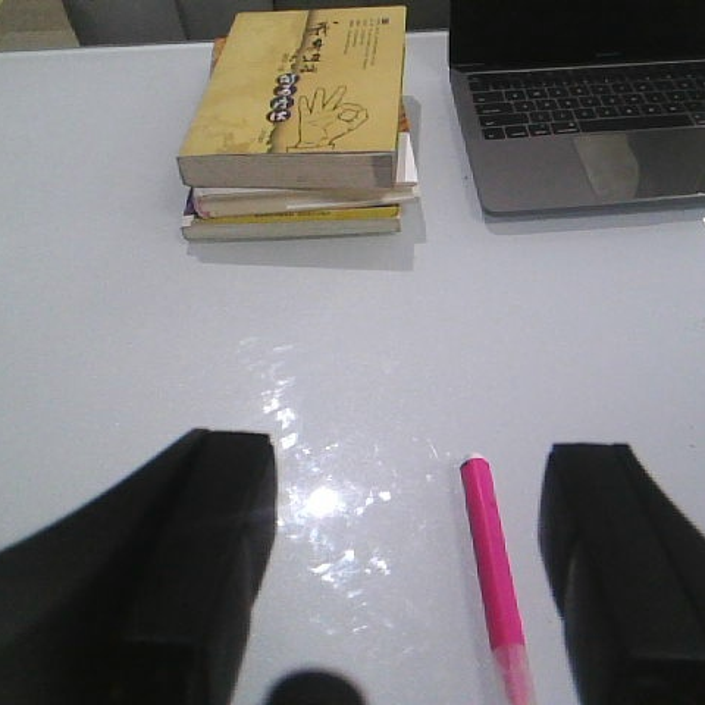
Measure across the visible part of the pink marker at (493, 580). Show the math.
True size: about 1.6 cm
Endpoints: (479, 584), (513, 577)
Size in the image = sqrt((513 - 479)^2 + (584 - 577)^2) = 35 px
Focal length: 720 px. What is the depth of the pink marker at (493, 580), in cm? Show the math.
Depth = focal length * true size / size in the image = 720 * 1.6 / 35 = 32.9 cm
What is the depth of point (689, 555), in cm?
8.6
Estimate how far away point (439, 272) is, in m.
0.489
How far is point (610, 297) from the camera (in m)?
0.472
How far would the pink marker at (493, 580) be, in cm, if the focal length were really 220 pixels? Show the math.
Depth = focal length * true size / size in the image = 220 * 1.6 / 35 = 10.1 cm
